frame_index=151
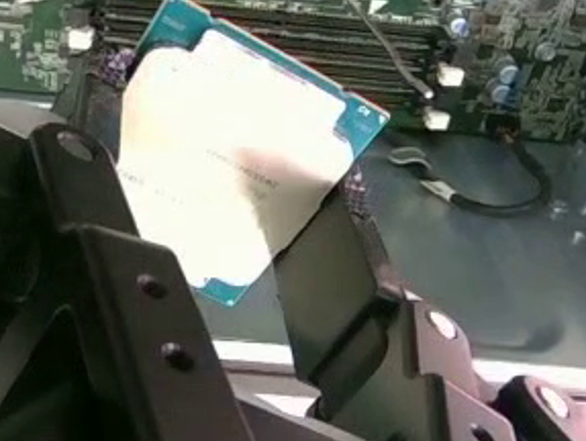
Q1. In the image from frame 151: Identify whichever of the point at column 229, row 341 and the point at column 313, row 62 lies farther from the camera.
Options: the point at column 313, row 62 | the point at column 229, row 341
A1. the point at column 313, row 62

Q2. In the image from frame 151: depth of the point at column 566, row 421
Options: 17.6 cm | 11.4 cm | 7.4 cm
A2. 11.4 cm

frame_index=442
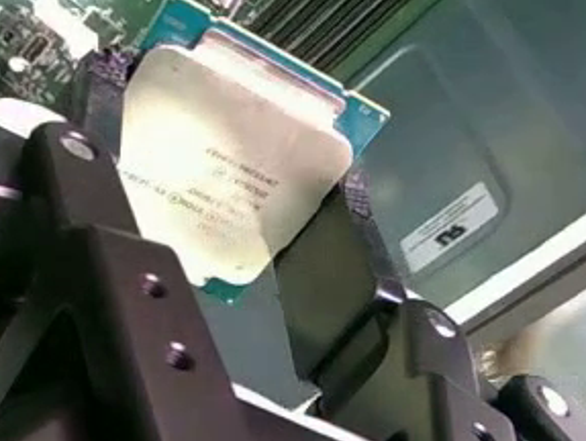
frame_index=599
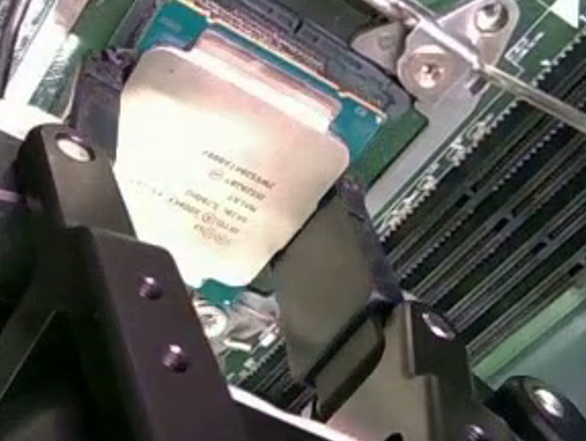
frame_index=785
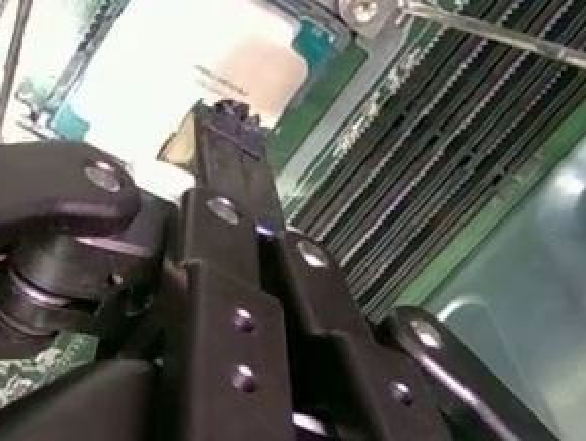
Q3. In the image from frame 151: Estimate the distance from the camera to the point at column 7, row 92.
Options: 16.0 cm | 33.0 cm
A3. 33.0 cm

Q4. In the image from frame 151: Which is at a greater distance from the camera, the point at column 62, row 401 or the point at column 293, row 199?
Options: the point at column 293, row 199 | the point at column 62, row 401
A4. the point at column 293, row 199

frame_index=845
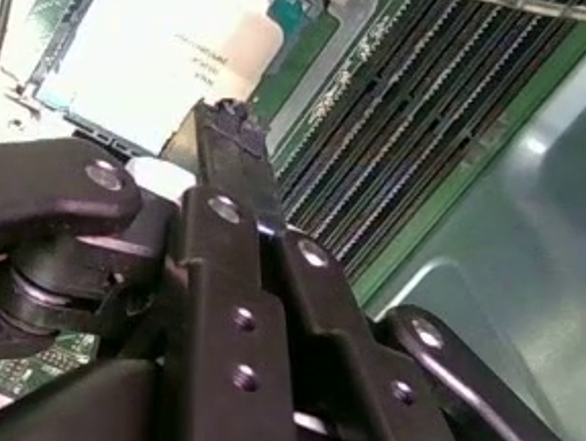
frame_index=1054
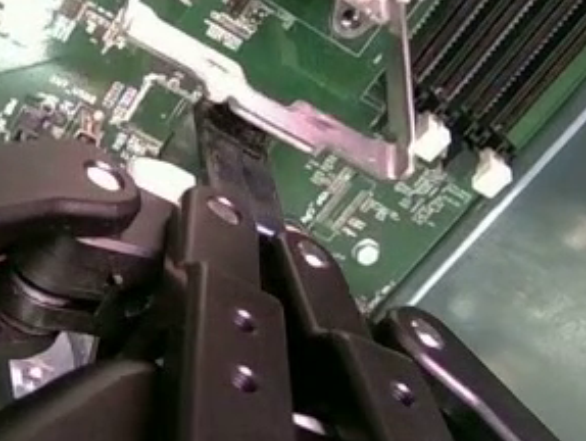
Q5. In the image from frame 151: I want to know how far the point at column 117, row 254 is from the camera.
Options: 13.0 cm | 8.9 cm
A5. 8.9 cm

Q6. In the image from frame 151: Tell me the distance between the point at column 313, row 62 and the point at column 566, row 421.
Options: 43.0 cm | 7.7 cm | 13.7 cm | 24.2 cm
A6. 24.2 cm

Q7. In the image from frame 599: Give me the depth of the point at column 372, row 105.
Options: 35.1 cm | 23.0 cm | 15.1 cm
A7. 15.1 cm

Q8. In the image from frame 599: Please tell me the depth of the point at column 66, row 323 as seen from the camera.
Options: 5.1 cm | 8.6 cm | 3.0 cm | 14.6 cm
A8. 8.6 cm

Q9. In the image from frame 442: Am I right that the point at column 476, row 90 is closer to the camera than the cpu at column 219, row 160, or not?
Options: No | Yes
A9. No

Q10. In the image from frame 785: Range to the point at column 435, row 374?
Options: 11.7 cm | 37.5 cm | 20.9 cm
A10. 11.7 cm

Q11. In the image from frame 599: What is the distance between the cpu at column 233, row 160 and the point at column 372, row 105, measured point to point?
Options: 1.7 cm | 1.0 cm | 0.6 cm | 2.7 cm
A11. 2.7 cm

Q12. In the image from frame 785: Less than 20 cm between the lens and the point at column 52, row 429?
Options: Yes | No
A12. Yes

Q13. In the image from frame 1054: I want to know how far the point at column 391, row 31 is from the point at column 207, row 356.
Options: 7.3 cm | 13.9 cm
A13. 13.9 cm

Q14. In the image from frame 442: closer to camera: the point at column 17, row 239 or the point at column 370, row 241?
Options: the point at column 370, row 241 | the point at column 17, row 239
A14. the point at column 17, row 239

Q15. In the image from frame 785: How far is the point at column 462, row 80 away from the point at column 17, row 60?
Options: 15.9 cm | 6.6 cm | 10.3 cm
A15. 10.3 cm

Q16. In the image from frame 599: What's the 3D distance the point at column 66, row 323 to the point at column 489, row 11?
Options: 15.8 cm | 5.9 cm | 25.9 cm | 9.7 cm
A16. 9.7 cm

